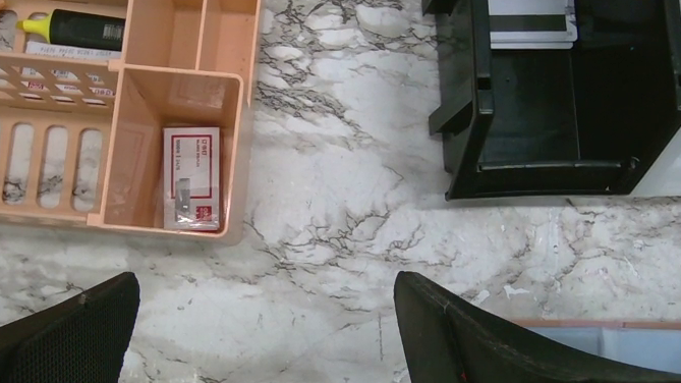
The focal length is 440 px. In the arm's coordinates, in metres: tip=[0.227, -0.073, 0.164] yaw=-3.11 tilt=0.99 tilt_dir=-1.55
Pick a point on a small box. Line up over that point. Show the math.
Small box: pixel (192, 144)
Spot straight below the gripper: (271, 278)
Error right in the image: about -0.051 m
Error up in the image: about 0.089 m
Image right, in the arm's axes = (cos(yaw), sin(yaw)) = (cos(-3.11), sin(-3.11)) = (-1.000, -0.032)
Image up, in the arm's axes = (-sin(yaw), cos(yaw)) = (0.032, -1.000)
Move = error right * image right + error up * image up = -0.051 * (-1.000, -0.032) + 0.089 * (0.032, -1.000) = (0.054, -0.087) m
Target = tip + move = (0.227, -0.073) + (0.054, -0.087) = (0.281, -0.160) m
Length of the move = sqrt(0.054^2 + (-0.087)^2) = 0.102 m
Lined up before the move (within 0.02 m)? 0.102 >= 0.02, so no
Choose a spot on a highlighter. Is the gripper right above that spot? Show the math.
Highlighter: pixel (69, 28)
Spot straight below the gripper: (271, 278)
Error right in the image: about -0.135 m
Error up in the image: about 0.167 m
Image right, in the arm's axes = (cos(yaw), sin(yaw)) = (cos(-3.11), sin(-3.11)) = (-1.000, -0.032)
Image up, in the arm's axes = (-sin(yaw), cos(yaw)) = (0.032, -1.000)
Move = error right * image right + error up * image up = -0.135 * (-1.000, -0.032) + 0.167 * (0.032, -1.000) = (0.140, -0.163) m
Target = tip + move = (0.227, -0.073) + (0.140, -0.163) = (0.367, -0.236) m
Length of the move = sqrt(0.140^2 + (-0.163)^2) = 0.215 m
Lined up (within 0.02 m)? 0.215 >= 0.02, so no
